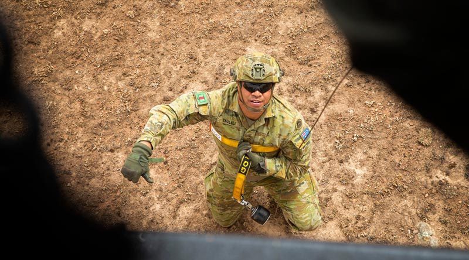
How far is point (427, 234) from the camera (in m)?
5.219
